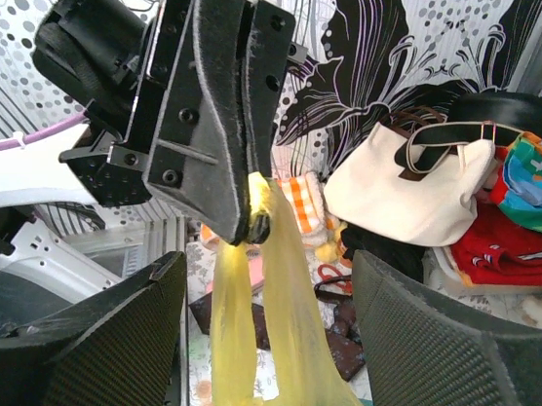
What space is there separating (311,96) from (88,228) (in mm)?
583

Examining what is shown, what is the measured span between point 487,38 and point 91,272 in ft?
2.555

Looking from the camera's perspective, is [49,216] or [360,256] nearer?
[360,256]

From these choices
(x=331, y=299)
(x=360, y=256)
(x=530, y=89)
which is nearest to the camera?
(x=360, y=256)

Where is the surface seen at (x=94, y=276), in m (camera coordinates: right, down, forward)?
(-0.230, 0.095, 0.485)

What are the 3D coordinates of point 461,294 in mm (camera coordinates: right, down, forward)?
(335, 161, 661)

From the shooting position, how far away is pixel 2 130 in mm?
668

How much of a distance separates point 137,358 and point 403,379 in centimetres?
6.5

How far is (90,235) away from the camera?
86.9 cm

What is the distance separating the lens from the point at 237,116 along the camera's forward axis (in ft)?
0.483

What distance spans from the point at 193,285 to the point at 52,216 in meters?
0.367

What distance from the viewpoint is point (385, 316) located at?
102 millimetres

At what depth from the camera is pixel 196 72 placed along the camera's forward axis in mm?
153

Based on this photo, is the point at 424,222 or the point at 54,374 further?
the point at 424,222

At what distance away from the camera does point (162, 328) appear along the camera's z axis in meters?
0.113

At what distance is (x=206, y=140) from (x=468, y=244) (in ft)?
1.927

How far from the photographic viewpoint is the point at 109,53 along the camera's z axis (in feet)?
0.726

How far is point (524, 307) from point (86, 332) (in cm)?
75.5

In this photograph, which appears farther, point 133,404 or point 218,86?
point 218,86

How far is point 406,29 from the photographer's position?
66.6 centimetres

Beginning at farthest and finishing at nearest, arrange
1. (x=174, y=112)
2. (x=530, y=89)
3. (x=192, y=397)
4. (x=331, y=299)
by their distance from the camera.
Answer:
(x=530, y=89) > (x=331, y=299) > (x=192, y=397) > (x=174, y=112)

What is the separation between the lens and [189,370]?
2.057 feet

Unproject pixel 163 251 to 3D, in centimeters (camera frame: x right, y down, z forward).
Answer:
(-23.2, 10.5, 81.3)
